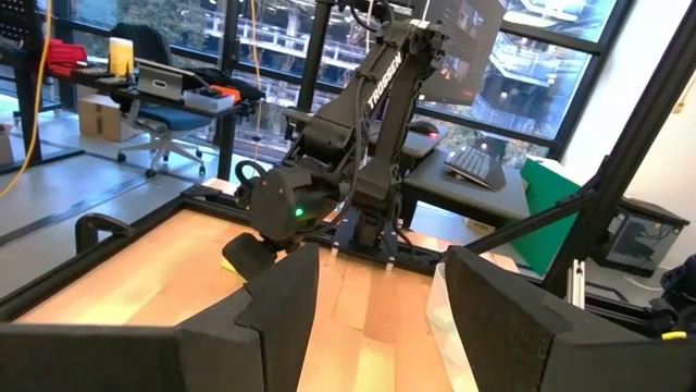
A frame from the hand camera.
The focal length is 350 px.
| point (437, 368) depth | 18 in |
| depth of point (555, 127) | 126 in |
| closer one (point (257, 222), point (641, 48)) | point (257, 222) |
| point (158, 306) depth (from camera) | 18 in |
